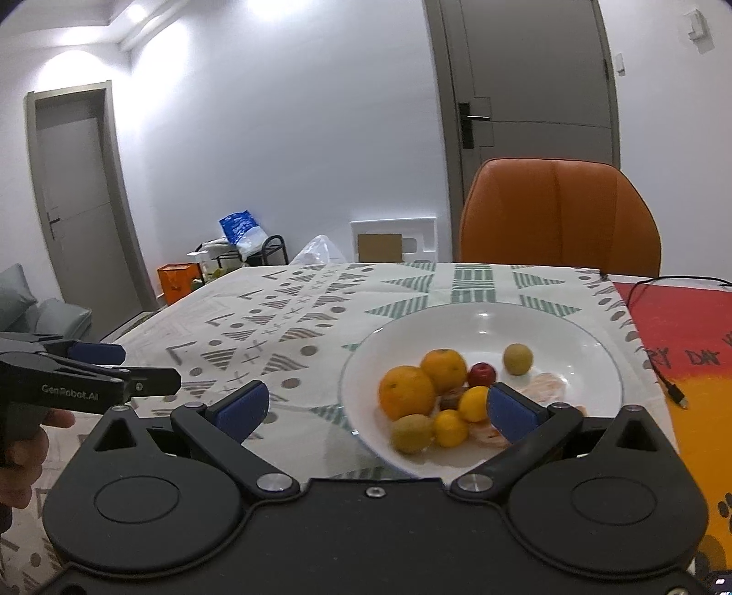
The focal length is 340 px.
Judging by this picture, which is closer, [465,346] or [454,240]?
[465,346]

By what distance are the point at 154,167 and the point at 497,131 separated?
241.6 cm

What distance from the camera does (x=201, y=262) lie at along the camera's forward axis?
199.5 centimetres

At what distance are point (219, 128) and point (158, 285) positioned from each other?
146.2cm

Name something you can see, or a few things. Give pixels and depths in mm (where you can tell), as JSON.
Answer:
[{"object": "orange chair", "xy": [558, 215], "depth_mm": 674}, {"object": "red-and-orange mat", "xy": [686, 330]}, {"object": "greenish-brown fruit", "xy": [412, 433], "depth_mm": 200}, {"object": "small red fruit", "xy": [481, 374], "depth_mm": 247}, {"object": "grey door", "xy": [535, 92], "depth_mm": 1243}, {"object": "white bowl", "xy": [595, 348], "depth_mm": 228}]

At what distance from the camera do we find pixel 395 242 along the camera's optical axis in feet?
5.745

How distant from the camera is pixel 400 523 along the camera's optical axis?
47 mm

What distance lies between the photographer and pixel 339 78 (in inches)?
59.01

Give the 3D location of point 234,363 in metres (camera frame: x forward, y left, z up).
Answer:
(0.340, 0.151, -0.066)

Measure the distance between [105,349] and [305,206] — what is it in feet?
5.820

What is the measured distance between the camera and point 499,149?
1428 mm

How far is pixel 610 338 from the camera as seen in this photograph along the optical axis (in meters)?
0.277

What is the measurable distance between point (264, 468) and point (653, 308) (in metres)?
0.469

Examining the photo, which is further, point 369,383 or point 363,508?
point 369,383

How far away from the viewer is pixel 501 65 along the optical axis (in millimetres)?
1238

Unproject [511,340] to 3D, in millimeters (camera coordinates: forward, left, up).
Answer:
(289, -122, -34)

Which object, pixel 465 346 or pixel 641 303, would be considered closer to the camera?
pixel 465 346

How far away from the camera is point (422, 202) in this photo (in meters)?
1.671
